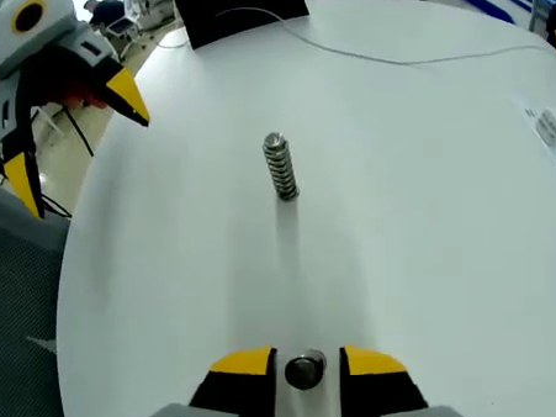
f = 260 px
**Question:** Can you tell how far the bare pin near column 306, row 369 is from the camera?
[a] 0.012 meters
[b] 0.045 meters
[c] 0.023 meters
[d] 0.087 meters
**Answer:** [d] 0.087 meters

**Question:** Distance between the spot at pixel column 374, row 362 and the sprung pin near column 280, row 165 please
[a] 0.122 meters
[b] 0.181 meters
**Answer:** [a] 0.122 meters

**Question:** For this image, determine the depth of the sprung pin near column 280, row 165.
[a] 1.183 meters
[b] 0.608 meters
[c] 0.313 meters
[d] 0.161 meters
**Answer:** [d] 0.161 meters

